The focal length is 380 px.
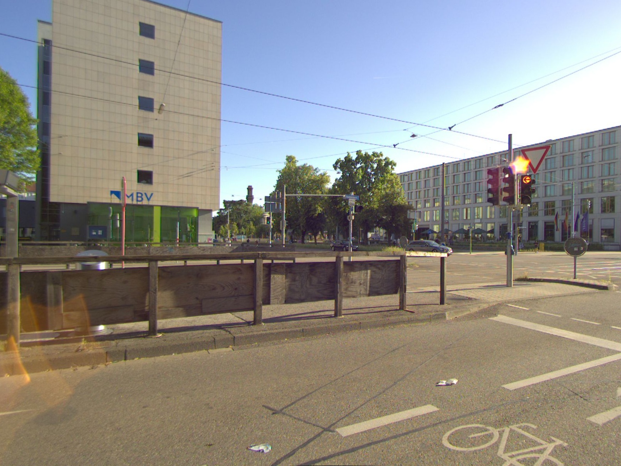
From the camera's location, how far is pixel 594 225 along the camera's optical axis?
238ft

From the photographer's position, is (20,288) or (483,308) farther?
(483,308)

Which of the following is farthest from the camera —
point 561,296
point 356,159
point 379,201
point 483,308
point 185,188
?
point 356,159

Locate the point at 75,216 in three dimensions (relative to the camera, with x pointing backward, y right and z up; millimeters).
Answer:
(-34831, -20419, 1352)

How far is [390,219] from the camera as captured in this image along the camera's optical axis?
5996 centimetres

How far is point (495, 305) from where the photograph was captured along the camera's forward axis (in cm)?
788

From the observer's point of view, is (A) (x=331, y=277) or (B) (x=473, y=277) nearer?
(A) (x=331, y=277)

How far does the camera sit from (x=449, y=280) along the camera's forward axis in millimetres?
12264

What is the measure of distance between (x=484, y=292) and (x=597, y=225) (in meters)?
81.9

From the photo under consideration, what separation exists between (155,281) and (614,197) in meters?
88.4

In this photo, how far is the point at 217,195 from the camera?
3984cm

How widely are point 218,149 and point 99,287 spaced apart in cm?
3674

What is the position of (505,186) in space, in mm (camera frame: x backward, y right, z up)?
(-10761, 5673, 1309)

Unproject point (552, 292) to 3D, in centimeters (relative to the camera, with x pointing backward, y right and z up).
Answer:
(-958, 634, -150)

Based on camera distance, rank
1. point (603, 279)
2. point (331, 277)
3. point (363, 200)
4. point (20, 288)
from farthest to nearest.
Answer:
point (363, 200) > point (603, 279) > point (331, 277) > point (20, 288)

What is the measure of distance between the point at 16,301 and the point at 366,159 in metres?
64.1

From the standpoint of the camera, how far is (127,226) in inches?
1272

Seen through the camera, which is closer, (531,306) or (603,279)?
(531,306)

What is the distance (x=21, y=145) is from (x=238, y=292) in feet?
102

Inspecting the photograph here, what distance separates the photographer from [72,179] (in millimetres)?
34445

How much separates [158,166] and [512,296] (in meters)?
35.2

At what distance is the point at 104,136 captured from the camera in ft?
116

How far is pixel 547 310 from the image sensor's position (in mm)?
7505
